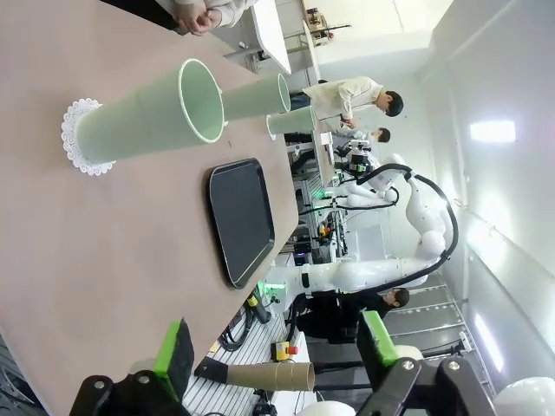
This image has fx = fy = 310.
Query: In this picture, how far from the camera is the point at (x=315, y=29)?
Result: ~388.4 cm.
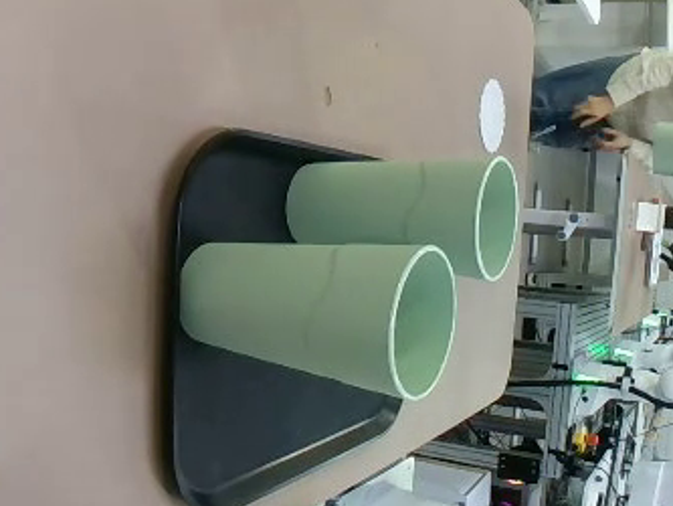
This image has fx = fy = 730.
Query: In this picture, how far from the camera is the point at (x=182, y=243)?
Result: ~45.4 cm.
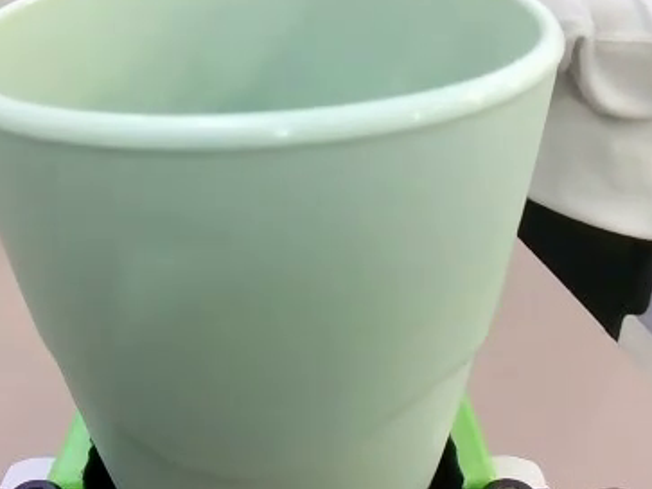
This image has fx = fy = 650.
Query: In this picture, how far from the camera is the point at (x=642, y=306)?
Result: ~63.6 cm.
